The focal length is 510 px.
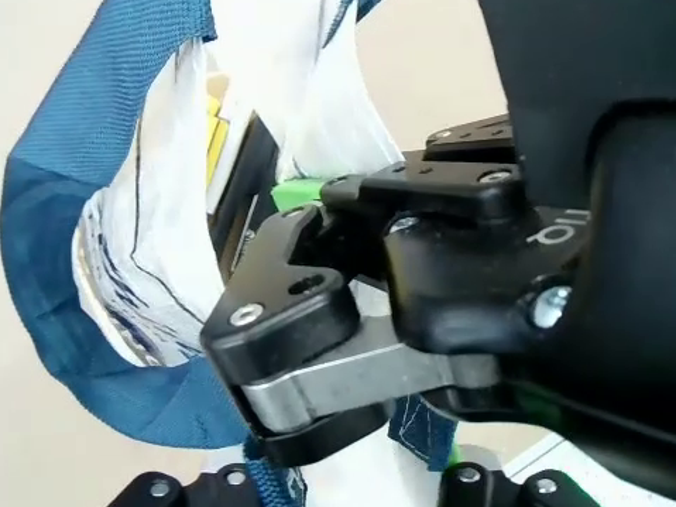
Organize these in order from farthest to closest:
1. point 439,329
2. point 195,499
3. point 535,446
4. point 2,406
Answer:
point 535,446
point 2,406
point 195,499
point 439,329

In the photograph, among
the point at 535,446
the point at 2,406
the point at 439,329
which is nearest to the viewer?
the point at 439,329

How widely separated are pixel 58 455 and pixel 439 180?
0.383 m

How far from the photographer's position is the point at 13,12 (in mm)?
315

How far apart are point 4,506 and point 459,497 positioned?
0.405 meters

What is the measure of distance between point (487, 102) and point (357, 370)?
431 millimetres

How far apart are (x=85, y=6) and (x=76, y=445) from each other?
0.337 metres

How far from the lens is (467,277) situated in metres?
0.061

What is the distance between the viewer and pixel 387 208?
93mm

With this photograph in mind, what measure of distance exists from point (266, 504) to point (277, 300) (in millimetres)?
49

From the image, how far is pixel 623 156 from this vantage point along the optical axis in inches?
1.60

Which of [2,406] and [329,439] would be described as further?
[2,406]

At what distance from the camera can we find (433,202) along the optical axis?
0.081 metres

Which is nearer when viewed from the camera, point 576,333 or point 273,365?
point 576,333

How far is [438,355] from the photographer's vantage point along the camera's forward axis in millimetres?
62

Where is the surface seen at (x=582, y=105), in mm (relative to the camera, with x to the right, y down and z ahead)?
(23, -15, 44)

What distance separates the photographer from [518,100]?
50 millimetres

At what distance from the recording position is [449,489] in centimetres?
9.3

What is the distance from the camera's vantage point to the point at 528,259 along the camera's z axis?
5.9 cm

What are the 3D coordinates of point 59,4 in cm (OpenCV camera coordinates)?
(-22.1, -19.5, 32.7)

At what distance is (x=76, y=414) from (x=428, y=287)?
1.205 ft

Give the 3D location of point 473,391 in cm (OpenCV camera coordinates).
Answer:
(1.7, 1.8, 6.2)

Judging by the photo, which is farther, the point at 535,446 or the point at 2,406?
the point at 535,446
